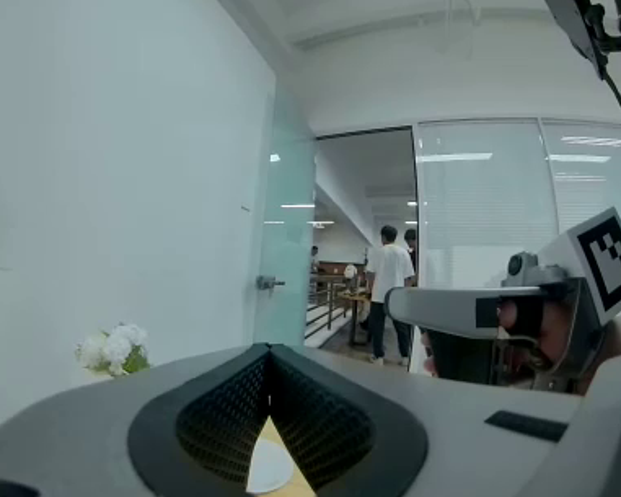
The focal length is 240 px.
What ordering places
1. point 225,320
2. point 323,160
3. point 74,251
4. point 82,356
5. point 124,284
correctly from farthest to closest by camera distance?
point 323,160 > point 225,320 > point 124,284 > point 74,251 > point 82,356

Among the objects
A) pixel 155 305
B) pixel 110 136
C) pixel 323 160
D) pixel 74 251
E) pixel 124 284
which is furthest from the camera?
pixel 323 160

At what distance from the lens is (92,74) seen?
470mm

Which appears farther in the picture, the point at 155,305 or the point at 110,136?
the point at 155,305

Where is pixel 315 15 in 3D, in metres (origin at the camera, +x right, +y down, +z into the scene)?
(0.135, -2.178, 1.754)

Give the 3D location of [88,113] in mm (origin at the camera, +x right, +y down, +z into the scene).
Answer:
(-665, -409, 495)

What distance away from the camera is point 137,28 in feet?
1.85

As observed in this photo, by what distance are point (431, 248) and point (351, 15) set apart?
6.956 ft

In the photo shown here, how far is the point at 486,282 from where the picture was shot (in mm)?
1681

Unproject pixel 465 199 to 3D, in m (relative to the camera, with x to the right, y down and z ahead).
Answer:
(1.200, -0.352, 1.765)

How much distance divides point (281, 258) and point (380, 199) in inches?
102.46

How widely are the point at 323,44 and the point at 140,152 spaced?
8.272ft

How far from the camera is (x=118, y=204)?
0.64 metres

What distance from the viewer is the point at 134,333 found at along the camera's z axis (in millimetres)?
337

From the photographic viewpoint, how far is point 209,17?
0.88m

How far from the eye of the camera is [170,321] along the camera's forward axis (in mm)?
873

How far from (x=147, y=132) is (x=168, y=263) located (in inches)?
20.07

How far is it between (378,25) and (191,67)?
2196 millimetres

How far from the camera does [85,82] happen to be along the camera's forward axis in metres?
0.46

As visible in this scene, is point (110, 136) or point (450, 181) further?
point (450, 181)

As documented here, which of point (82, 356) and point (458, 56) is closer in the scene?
point (82, 356)

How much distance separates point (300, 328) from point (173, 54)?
192.8cm

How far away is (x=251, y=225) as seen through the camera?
139.2 centimetres
